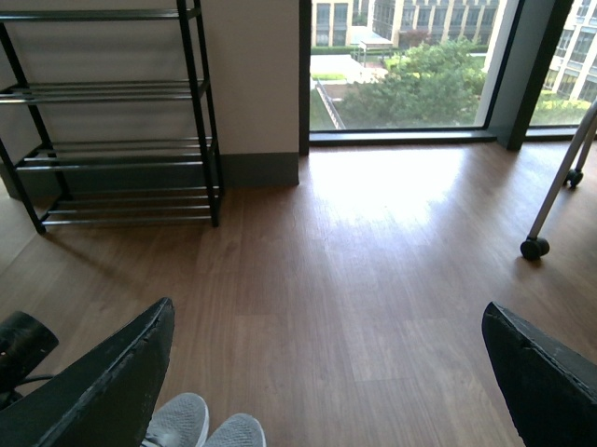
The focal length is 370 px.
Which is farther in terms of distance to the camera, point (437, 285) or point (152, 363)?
point (437, 285)

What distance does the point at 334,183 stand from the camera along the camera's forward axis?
125.9cm

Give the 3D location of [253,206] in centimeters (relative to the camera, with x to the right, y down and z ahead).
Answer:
(-13.8, -6.7, 113.5)

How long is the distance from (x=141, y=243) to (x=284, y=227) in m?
0.379

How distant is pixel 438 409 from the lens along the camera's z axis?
60.8 centimetres

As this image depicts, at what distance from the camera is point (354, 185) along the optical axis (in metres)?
1.247

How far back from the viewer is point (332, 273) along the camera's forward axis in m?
0.880

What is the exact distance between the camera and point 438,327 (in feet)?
2.474

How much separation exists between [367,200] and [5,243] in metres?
1.008

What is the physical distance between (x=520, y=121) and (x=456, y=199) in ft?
1.635

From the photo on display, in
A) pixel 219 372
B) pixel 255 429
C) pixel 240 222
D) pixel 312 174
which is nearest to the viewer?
pixel 255 429

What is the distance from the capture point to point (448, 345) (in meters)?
0.717

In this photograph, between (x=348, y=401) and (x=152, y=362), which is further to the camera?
(x=348, y=401)

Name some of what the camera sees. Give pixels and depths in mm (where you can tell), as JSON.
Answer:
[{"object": "shoe rack", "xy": [113, 93]}, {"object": "sneaker toes", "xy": [239, 431], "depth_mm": 509}]

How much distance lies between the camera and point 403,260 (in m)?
0.928

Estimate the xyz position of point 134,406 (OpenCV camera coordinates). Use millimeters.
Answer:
(-35, 38, 79)

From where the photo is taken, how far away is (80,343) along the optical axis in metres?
0.704

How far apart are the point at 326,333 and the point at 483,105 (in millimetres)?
1248
